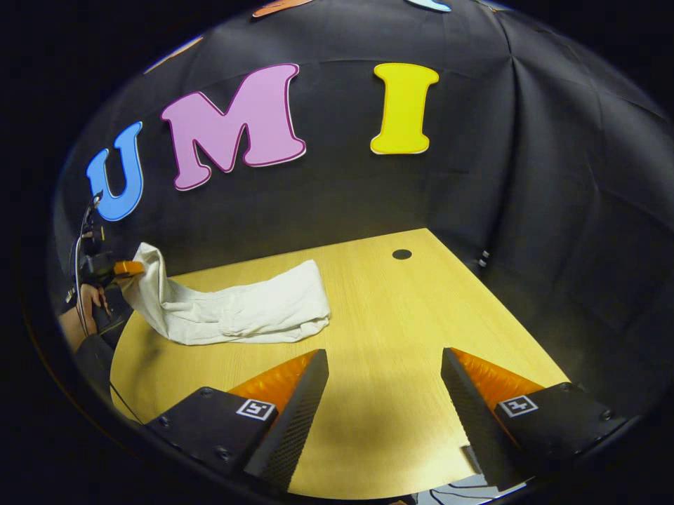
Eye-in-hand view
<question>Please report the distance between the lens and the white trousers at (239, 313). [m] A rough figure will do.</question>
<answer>0.48 m.</answer>
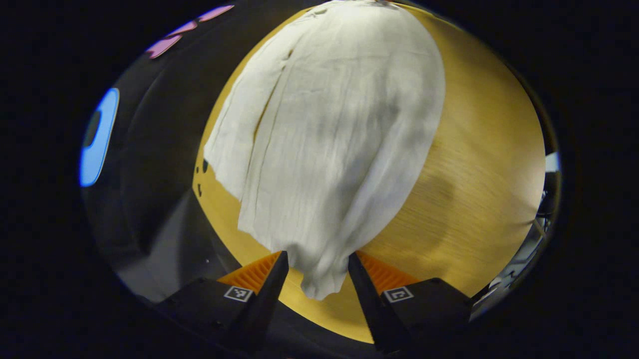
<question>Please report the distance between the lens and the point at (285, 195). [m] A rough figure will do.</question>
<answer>0.18 m.</answer>
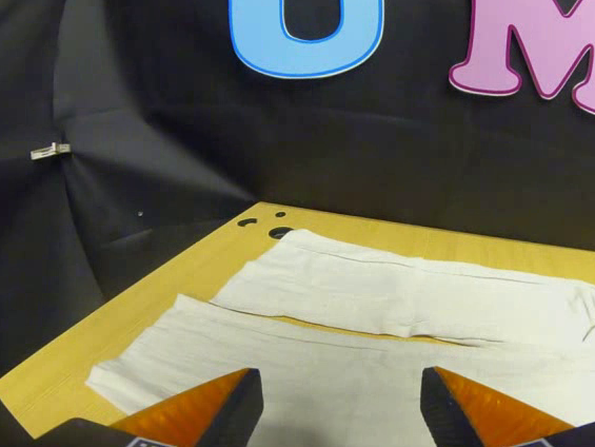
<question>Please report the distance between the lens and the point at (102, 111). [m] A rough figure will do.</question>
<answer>0.70 m.</answer>
